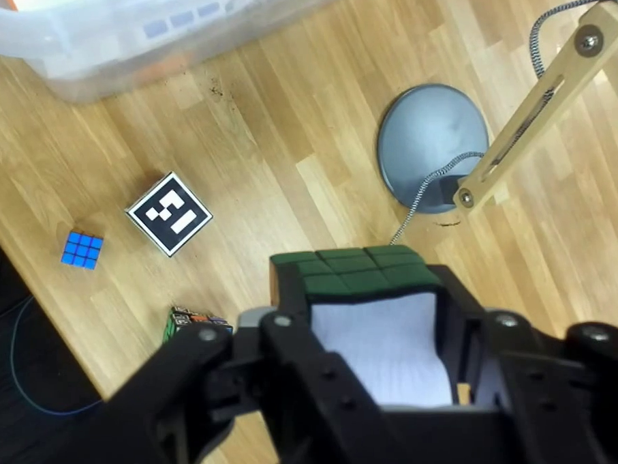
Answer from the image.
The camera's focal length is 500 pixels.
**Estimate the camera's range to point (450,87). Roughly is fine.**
Around 59 cm.

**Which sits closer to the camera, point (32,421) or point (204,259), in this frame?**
Point (204,259).

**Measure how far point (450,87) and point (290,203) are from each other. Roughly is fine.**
Around 23 cm.

